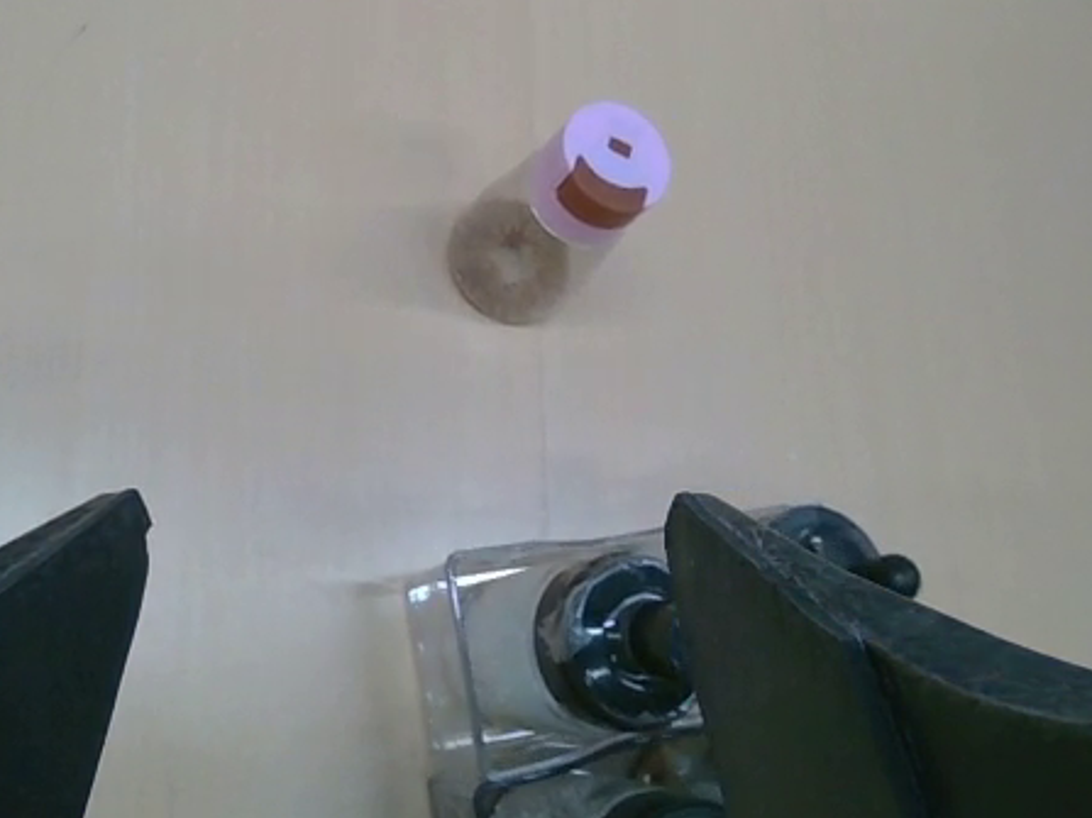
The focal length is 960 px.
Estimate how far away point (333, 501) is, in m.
0.402
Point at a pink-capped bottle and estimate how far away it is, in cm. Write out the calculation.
Position in the image: (548, 220)
Opposite edges: (516, 170), (603, 256)
Size in the image = √((603 - 516)² + (256 - 170)²) = 122 px
Actual size ≈ 4.9 cm
Distance from the camera = focal length × actual size / size in the image = 960 × 4.9 / 122 = 38.6 cm
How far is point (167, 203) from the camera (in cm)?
41.1
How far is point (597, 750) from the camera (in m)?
0.346
